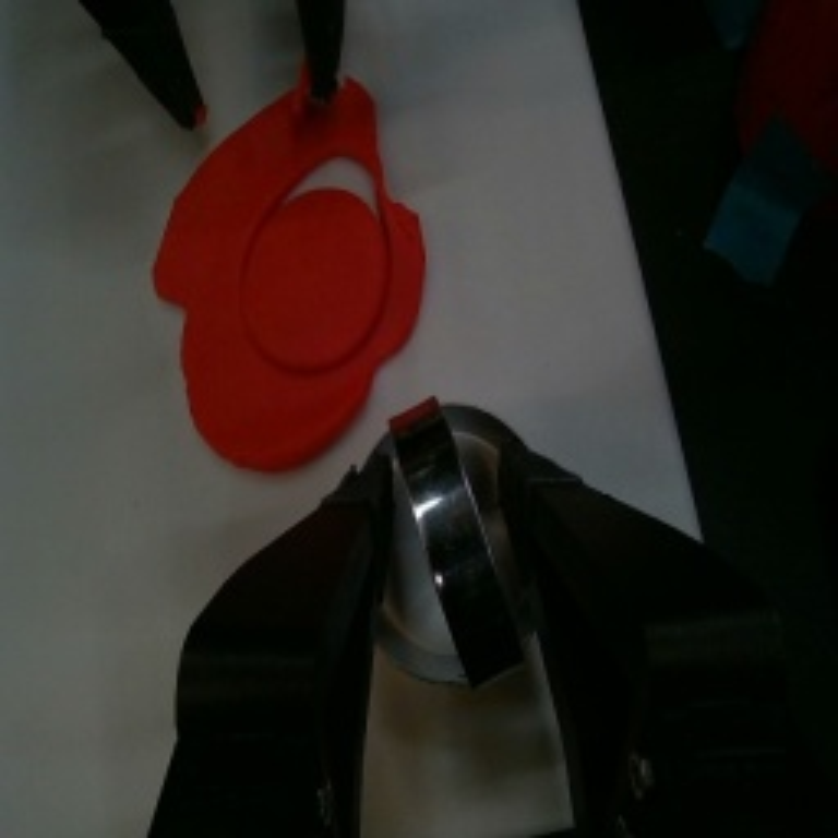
Q1. Any idea how wide the dough near (289, 296) is?
(A) 41 millimeters
(B) 21 millimeters
(C) 82 millimeters
A1. C

Q2. Depth reading at the dough near (289, 296)?
(A) 999 millimeters
(B) 163 millimeters
(C) 546 millimeters
(D) 298 millimeters
A2. B

Q3. Let me know the depth of the round metal cutter near (443, 574).
(A) 104 millimeters
(B) 213 millimeters
A3. A

